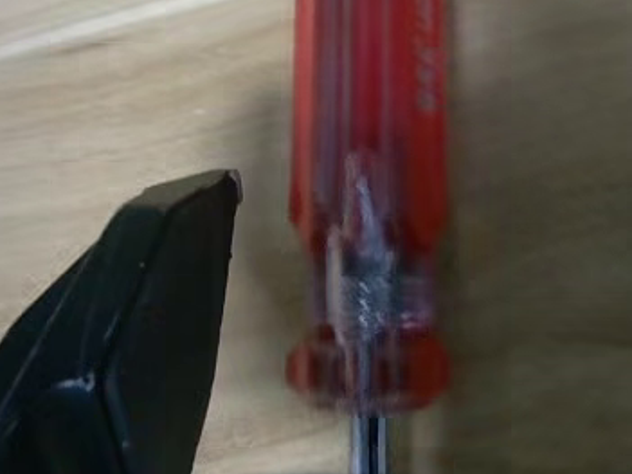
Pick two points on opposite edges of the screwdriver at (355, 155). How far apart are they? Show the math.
Physical size ≈ 2.3 cm
Opposite edges: (292, 155), (445, 155)
Apparent size = 445 - 292 = 153 px
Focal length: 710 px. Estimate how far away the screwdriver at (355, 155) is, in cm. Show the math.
Distance from the camera = focal length × physical size / apparent size = 710 × 2.3 / 153 = 10.7 cm
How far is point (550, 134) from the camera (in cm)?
11.3
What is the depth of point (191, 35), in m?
0.14
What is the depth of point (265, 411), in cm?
11.0
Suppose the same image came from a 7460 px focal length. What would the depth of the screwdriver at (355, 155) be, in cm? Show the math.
Distance from the camera = focal length × physical size / apparent size = 7460 × 2.3 / 153 = 112.1 cm
